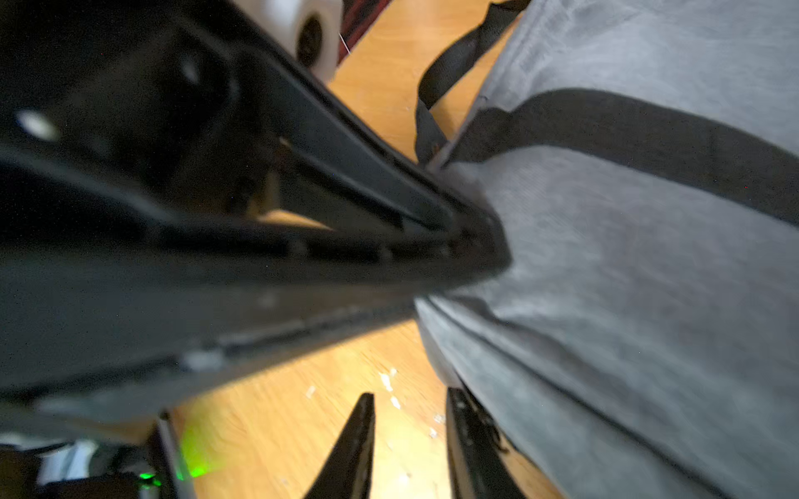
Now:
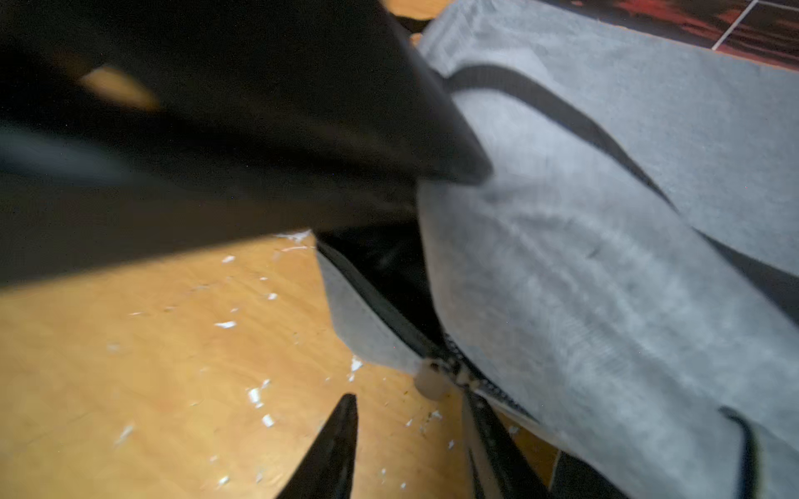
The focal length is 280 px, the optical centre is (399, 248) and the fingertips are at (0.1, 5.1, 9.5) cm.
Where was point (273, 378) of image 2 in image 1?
[399, 369]
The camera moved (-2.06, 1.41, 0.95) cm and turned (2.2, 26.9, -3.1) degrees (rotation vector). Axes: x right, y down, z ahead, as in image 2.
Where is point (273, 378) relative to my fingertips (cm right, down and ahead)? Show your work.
Same point in image 1: (399, 369)
Lens distortion: small
With the camera's turn undone = (399, 369) rotated by (-2.2, -26.9, 3.1) degrees = (247, 395)
Parallax in x = 247 - 273 = -26 px
Pixels from centre = 247 - 399 = -152 px
Depth = (focal length * move right - pixels from centre * move ahead) / parallax = (280 * (-2.06) - (-152) * 0.95) / (-26) = (-576.8 - (-144.4)) / (-26) = -432.4 / (-26) = 16.6 cm
Right of the camera ~ -7.5 cm
Down from the camera ~ 7.3 cm
From the fingertips = (right, down, depth) - fingertips = (-7.5, 7.3, 16.6) - (0.1, 5.1, 9.5) = (-7.6, 2.2, 7.1) cm
Is that point where the fingertips would close? no
